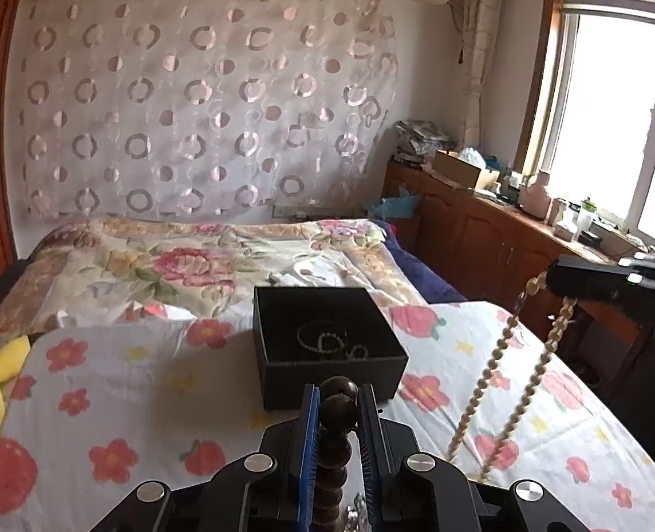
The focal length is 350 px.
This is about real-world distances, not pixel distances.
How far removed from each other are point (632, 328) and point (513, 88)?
158.1cm

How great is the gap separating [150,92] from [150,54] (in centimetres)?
22.9

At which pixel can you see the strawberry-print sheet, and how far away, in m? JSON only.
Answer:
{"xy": [122, 376], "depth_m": 0.292}

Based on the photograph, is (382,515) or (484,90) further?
(484,90)

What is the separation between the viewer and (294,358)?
35.0cm

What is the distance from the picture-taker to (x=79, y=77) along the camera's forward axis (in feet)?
4.471

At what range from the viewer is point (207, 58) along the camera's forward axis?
1.629 m

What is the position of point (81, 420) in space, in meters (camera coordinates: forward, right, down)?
(0.234, -0.222, 0.129)

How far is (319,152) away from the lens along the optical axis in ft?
6.963

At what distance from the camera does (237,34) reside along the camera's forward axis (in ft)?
5.320

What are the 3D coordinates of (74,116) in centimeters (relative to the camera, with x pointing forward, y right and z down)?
(145.2, -139.5, -87.8)

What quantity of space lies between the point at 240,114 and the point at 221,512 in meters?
2.082

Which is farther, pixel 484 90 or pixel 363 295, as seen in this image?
pixel 484 90

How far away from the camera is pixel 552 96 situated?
1.619 metres

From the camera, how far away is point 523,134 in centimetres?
176.8

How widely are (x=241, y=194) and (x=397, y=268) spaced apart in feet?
3.971

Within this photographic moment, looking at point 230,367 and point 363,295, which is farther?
point 363,295

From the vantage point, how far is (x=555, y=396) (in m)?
0.353
